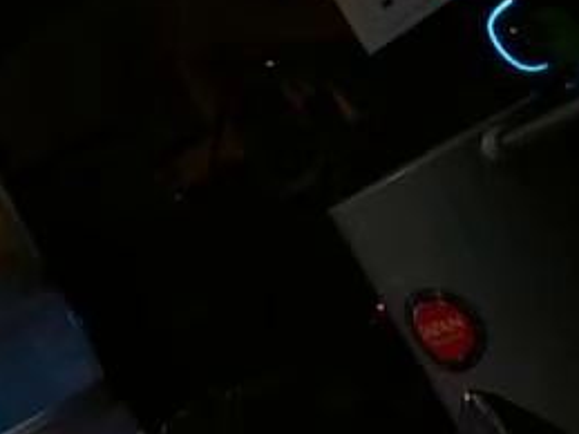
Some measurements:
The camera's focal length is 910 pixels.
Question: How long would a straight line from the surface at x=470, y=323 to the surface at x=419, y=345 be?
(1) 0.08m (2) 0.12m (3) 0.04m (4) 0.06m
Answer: 3

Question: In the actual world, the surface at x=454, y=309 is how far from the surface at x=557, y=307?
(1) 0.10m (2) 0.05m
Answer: 2

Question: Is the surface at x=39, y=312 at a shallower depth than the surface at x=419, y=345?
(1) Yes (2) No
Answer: 2

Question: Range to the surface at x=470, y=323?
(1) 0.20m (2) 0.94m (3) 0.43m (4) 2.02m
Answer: 3

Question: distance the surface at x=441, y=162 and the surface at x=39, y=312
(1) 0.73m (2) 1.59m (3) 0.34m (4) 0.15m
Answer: 3

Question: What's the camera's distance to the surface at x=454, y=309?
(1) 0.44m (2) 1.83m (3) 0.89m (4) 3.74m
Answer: 1

